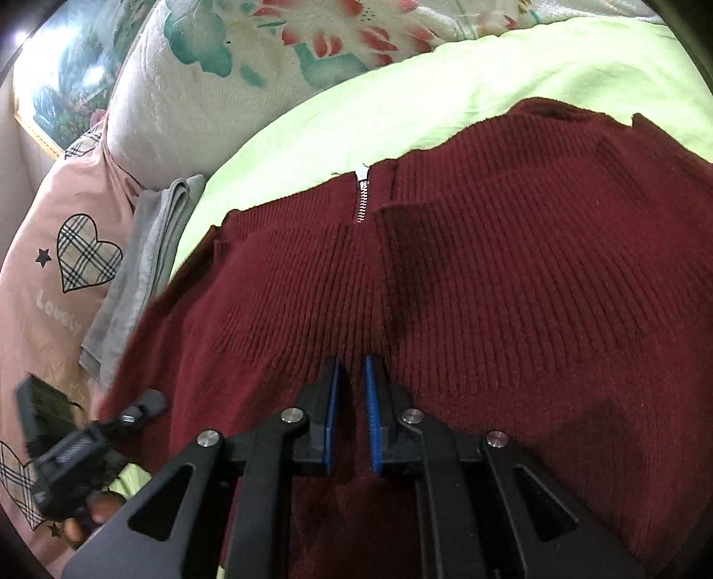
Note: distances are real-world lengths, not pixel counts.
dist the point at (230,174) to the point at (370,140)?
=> Around 28.5 cm, point to point.
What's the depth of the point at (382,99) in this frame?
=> It's about 22.8 cm away.
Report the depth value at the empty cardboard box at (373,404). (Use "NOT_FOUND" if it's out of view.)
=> NOT_FOUND
